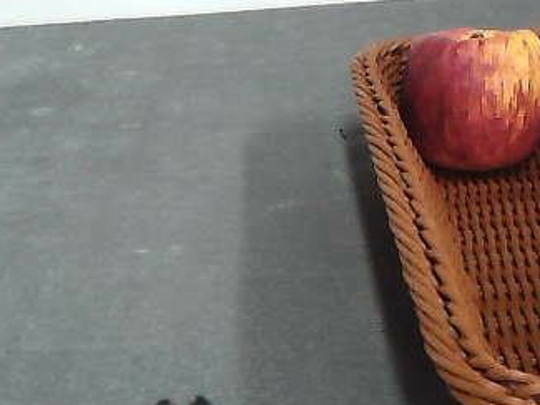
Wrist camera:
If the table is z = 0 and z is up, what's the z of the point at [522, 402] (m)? It's 0.059 m up.
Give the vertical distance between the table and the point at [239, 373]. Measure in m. It's 0.000 m up.
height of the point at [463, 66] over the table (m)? Its height is 0.071 m.
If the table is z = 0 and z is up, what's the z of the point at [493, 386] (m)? It's 0.061 m up.
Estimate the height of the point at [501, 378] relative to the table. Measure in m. It's 0.061 m up.
